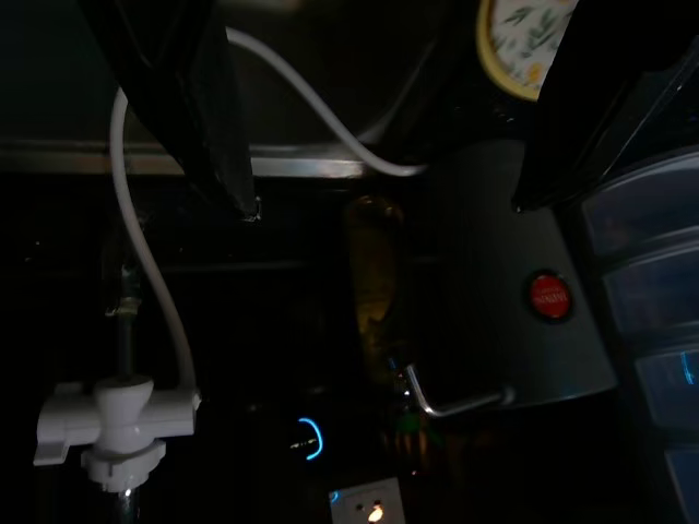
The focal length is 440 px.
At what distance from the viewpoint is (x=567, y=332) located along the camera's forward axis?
1.186 feet

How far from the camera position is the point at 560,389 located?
342 mm

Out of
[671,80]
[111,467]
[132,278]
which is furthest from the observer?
[132,278]

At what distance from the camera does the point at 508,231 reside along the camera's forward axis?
395 millimetres

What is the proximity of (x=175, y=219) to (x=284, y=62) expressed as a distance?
0.589 feet

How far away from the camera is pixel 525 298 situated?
1.219 feet

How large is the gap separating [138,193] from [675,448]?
527 mm

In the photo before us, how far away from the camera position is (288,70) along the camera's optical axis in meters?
0.373

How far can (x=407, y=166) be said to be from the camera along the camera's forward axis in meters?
0.457

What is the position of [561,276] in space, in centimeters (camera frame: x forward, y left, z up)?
(38.1, -18.3, -1.7)

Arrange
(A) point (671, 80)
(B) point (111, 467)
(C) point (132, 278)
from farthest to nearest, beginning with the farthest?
(C) point (132, 278) > (B) point (111, 467) > (A) point (671, 80)

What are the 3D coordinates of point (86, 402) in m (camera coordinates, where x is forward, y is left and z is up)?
(0.282, 0.168, -0.093)

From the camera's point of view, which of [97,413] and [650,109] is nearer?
[650,109]

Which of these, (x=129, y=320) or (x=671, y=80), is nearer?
(x=671, y=80)

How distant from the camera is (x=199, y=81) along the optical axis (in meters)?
0.070

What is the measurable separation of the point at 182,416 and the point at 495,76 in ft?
1.089

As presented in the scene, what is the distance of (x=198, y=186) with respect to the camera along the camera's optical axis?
0.295ft

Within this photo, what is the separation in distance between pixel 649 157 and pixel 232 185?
1.555 feet

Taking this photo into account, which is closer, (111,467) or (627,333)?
(111,467)

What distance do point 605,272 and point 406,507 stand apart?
30.3 centimetres

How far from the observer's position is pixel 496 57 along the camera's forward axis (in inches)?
12.89

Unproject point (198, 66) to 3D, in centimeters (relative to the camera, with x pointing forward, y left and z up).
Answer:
(6.8, 2.4, 3.0)

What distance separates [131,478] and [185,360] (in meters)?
0.082
